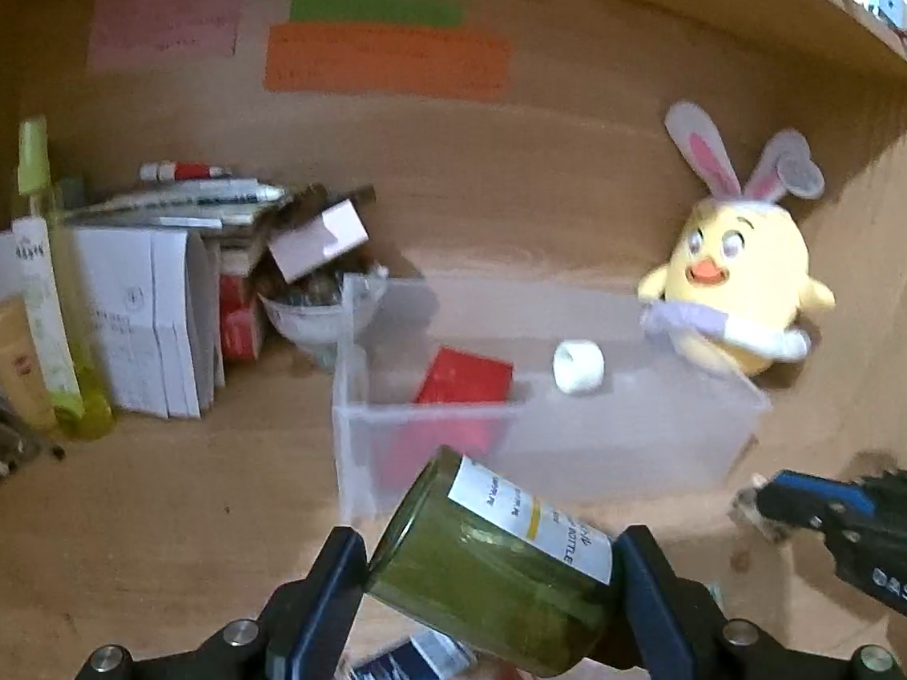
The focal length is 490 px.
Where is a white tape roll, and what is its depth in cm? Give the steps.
Location: (578, 361)
Edges: (553, 367), (604, 367)
Apparent span = 604 − 553 = 51 px
Actual span ≈ 4.1 cm
Depth = focal length × actual span / apparent span = 490 × 4.1 / 51 = 39.4 cm
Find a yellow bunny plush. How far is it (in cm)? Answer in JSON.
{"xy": [730, 292], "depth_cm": 39.5}
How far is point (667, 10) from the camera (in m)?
0.336
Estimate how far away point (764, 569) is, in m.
0.262
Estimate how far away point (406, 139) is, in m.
0.379
